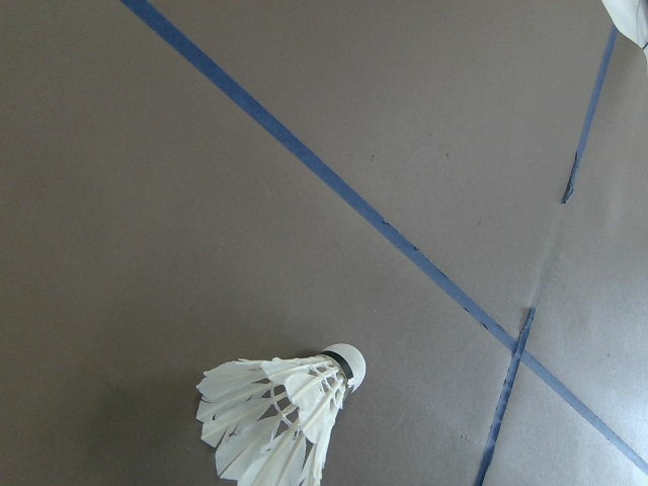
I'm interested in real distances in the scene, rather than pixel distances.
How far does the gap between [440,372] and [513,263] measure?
11.4cm

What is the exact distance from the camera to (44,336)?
0.171m

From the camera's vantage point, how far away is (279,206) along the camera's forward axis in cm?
23.8

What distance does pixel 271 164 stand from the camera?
23.7 centimetres

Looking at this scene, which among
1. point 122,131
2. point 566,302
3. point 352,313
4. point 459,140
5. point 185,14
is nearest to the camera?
point 122,131

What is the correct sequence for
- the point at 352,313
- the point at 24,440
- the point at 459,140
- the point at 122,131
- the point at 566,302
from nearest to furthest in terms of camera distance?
the point at 24,440
the point at 122,131
the point at 352,313
the point at 459,140
the point at 566,302

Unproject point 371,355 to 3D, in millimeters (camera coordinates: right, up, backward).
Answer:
(26, -58, -264)

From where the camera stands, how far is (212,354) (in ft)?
0.686

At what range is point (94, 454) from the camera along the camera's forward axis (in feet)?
0.582

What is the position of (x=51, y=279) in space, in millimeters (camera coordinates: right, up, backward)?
(-100, -10, -174)

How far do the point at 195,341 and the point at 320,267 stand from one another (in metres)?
0.076

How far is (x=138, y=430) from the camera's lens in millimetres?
188

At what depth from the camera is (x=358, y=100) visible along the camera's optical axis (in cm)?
27.8

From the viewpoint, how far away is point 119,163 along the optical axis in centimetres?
19.3

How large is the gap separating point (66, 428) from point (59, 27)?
0.498 ft

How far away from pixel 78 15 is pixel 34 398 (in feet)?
0.483

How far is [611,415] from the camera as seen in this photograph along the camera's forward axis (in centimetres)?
43.0

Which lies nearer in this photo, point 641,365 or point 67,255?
point 67,255

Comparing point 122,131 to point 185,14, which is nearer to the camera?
point 122,131

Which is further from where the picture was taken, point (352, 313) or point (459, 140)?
point (459, 140)

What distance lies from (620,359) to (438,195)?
0.283 m

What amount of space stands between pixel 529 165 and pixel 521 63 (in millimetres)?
87

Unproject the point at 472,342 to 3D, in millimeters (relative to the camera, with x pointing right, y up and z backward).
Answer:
(100, -61, -320)
